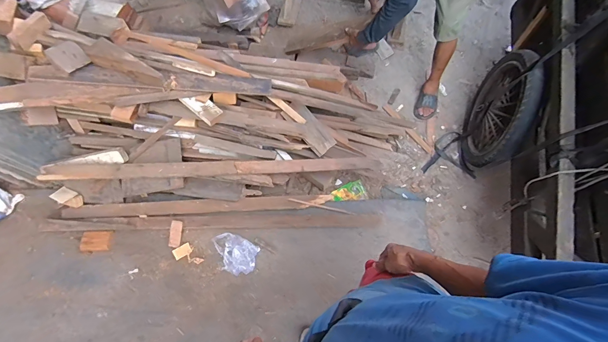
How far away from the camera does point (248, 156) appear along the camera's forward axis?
1452mm

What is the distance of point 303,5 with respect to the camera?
199.3cm

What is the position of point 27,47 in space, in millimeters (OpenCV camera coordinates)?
(-1063, -472, 1222)

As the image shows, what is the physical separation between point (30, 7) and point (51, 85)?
1.298ft

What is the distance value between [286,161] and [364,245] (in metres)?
0.51

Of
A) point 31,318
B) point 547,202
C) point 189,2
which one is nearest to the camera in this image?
point 547,202

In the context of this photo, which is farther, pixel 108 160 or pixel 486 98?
pixel 486 98

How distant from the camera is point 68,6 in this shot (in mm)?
1405

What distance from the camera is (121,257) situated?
1365 mm

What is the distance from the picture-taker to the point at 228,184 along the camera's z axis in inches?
55.00

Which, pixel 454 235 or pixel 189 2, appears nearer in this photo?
pixel 454 235

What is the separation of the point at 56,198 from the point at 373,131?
148.0 centimetres

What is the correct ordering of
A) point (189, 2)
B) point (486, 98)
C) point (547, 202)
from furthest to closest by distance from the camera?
point (189, 2)
point (486, 98)
point (547, 202)

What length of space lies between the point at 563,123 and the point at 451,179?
62.2 cm

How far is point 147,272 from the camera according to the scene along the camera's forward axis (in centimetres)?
135.5

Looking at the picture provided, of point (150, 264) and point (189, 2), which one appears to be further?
point (189, 2)

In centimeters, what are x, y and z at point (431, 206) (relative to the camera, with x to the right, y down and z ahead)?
(62.1, 17.1, 155.2)

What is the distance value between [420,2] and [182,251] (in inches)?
78.04

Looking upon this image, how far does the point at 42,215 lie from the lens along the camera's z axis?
1428mm

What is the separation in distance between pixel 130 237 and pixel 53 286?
1.110 ft

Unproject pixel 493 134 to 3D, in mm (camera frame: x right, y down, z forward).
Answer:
(851, -165, 1427)

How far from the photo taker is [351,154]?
1.52 metres

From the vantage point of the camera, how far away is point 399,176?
5.171 ft
